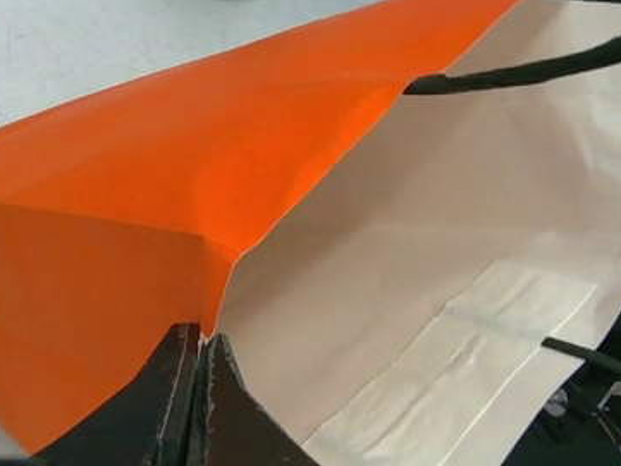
Q: Estimate how far from the lens pixel (171, 337) is. Report lengths in mm. Number only.
A: 132
Q: Is it more than 200 mm from the camera to pixel (50, 33)?
A: yes
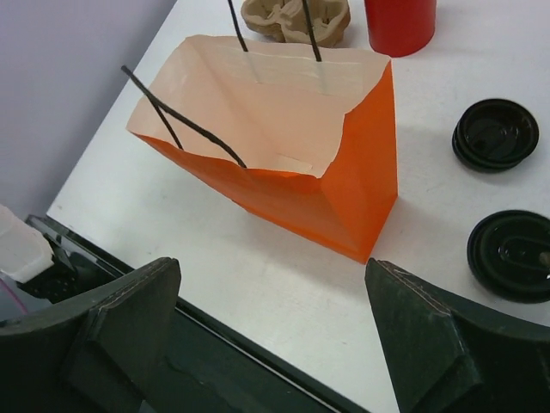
Q: Estimate how far from the lens pixel (430, 105) is. Report lengths in mm. Number only.
A: 503
Q: Is it more than 1100 mm from the camera to pixel (338, 23)?
A: no
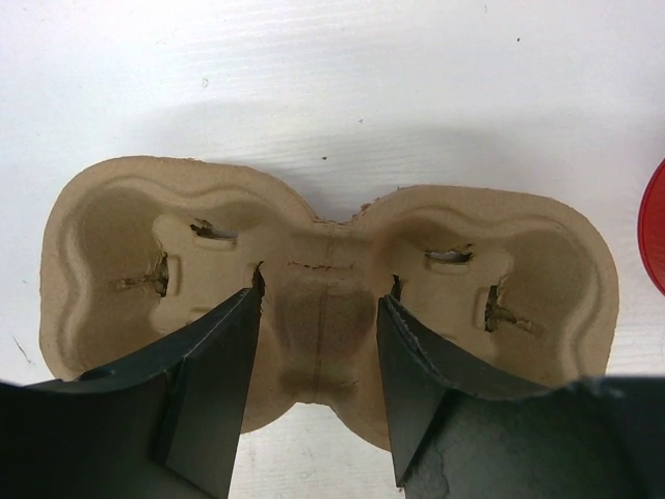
Q: Estimate how far from the lens pixel (325, 386) is. Report lengths in mm. Number only.
A: 155
Q: Is it more than 290 mm from the camera to pixel (546, 24)?
A: no
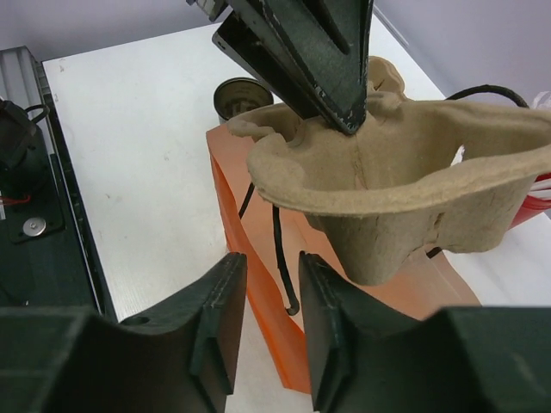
Q: Estimate how far from the lens pixel (138, 102) is. Report lengths in mm. Number only.
A: 599
Q: Is it more than 200 mm from the camera to pixel (15, 212)?
A: yes
